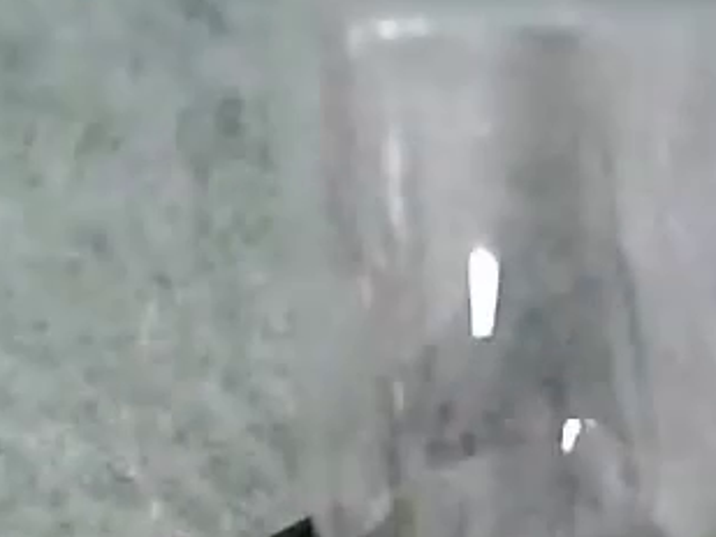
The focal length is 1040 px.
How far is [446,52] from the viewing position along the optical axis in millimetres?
104

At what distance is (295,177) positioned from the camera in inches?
4.60

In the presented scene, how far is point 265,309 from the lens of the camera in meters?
0.123

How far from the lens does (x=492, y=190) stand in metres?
0.104

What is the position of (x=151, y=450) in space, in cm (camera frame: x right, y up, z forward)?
(-2.5, -2.2, 13.0)

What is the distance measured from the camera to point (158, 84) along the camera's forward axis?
0.119m

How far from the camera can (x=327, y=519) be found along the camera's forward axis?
4.82 inches

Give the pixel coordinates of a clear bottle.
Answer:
(559, 244)

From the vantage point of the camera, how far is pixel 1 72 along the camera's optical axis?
12.2 centimetres

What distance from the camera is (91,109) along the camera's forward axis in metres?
0.121

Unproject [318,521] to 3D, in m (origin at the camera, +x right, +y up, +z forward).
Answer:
(-0.005, -0.030, 0.123)

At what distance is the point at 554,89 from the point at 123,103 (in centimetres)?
4.8

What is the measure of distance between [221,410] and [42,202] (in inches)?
1.20

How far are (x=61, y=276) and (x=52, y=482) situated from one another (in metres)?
0.026
